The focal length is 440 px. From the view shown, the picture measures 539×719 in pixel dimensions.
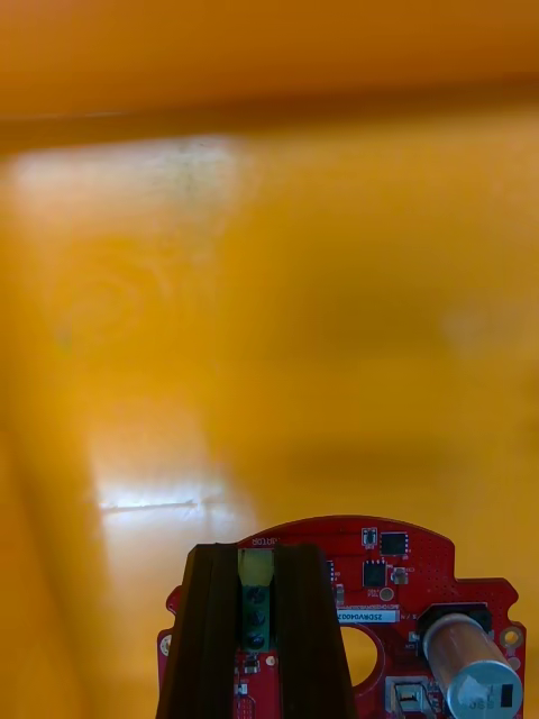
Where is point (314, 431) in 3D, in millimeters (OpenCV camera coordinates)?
(20, 30, 159)

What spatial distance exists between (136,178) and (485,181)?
10.5 centimetres

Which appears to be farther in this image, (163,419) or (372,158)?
(163,419)

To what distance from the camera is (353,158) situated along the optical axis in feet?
0.426

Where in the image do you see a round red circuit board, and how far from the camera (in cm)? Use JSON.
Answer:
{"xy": [383, 584], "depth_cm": 11.7}

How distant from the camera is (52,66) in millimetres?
120

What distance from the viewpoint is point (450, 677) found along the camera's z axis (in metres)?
0.106

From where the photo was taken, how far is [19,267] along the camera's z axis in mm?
138

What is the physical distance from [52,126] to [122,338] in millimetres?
65

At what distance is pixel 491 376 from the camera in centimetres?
15.4

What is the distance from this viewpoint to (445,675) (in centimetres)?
10.7

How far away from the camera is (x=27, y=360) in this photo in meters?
0.147

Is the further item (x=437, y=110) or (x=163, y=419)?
(x=163, y=419)

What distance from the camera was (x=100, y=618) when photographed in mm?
185

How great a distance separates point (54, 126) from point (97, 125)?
12 mm

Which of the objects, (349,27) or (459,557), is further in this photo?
(459,557)

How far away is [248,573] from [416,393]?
0.089 metres

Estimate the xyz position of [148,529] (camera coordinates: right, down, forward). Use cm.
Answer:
(-4.3, 7.0, 17.1)
